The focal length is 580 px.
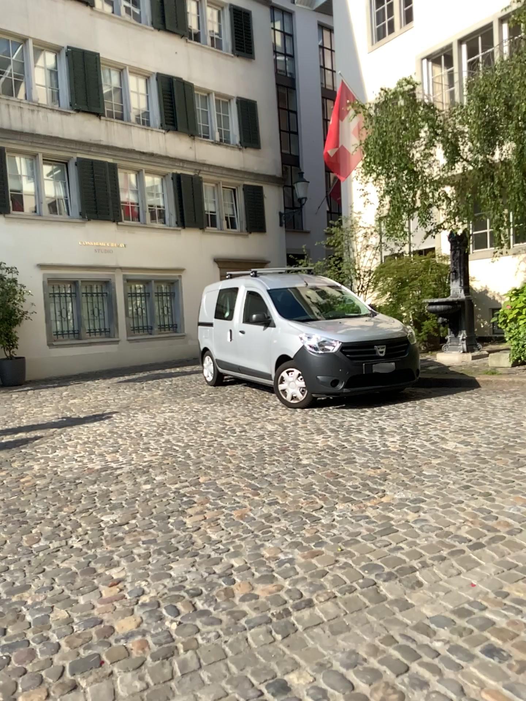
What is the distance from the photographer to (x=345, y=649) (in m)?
2.27

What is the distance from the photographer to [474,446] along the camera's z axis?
463 cm

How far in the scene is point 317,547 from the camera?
3129 millimetres

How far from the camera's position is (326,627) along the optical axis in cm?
242

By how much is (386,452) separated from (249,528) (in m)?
1.67

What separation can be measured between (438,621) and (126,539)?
187cm

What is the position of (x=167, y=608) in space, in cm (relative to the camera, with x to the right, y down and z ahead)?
(-44, 118, 266)

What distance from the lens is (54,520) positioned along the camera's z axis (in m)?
3.84

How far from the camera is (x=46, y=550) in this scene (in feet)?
11.1

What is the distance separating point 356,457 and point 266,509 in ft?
3.87

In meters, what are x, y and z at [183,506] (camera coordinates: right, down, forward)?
(-0.54, 1.07, 3.93)

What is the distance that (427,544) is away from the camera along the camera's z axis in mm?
3051

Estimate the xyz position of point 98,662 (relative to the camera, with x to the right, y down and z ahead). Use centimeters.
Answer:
(-65, 124, 230)

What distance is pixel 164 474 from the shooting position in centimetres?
473

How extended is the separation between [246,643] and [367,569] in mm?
766

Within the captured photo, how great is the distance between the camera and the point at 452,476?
13.1 feet
